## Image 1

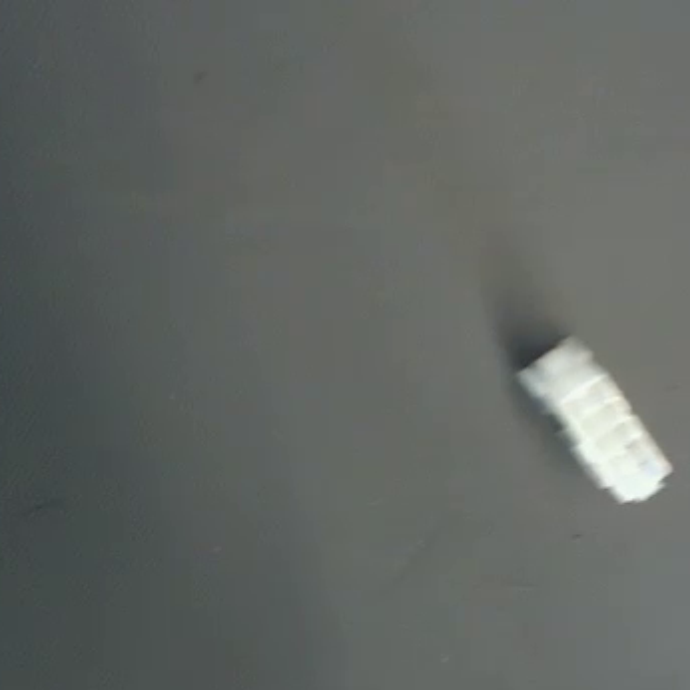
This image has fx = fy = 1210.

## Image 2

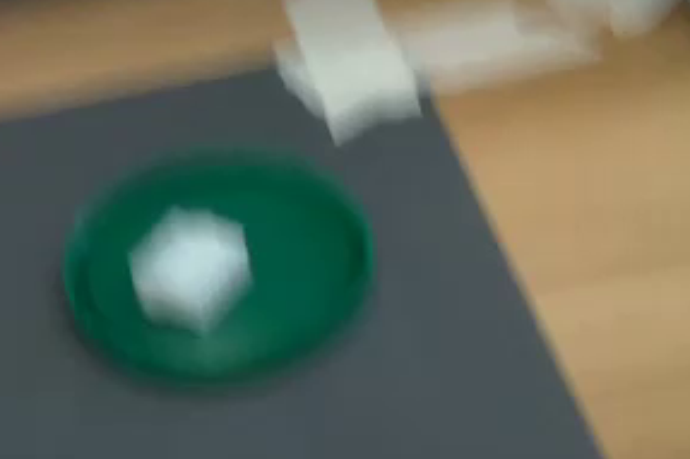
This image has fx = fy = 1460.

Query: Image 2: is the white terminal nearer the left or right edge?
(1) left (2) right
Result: 1
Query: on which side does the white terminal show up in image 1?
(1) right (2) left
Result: 1
